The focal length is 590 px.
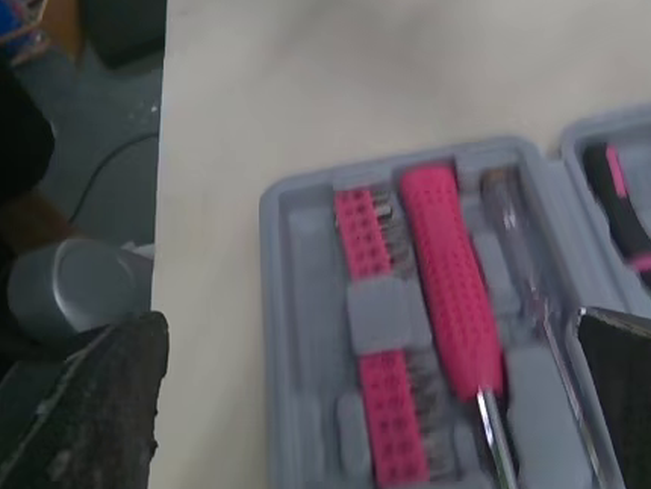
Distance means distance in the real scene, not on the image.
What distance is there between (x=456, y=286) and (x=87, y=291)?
30.4 centimetres

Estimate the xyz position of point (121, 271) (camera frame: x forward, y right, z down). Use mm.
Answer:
(463, -159, 22)

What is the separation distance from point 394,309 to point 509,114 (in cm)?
13.2

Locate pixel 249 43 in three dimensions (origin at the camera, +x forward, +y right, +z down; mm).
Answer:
(357, -46, -120)

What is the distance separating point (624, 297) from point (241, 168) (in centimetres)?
18.4

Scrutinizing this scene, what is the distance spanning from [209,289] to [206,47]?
0.571 ft

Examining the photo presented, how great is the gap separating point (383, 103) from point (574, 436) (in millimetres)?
188

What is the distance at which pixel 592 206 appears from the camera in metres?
0.23

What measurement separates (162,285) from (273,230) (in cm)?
5.9

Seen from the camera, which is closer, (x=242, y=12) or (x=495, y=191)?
(x=495, y=191)

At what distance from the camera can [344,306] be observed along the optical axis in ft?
0.76

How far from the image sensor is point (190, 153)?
31.2cm

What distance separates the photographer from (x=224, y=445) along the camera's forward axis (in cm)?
21.7

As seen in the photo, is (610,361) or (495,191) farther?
(495,191)

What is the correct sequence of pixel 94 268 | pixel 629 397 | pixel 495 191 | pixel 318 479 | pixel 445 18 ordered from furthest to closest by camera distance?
pixel 94 268 > pixel 445 18 > pixel 495 191 > pixel 318 479 > pixel 629 397

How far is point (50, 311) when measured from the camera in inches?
15.86

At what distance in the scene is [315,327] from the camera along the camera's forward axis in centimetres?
22.9

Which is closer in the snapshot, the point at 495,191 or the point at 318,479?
the point at 318,479

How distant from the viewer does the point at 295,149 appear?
30.1cm

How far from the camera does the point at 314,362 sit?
22.1 cm

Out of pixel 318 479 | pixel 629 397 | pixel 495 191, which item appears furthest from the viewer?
pixel 495 191

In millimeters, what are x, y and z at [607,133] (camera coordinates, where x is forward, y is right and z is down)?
(247, 118, -46)

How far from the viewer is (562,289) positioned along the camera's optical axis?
212 millimetres
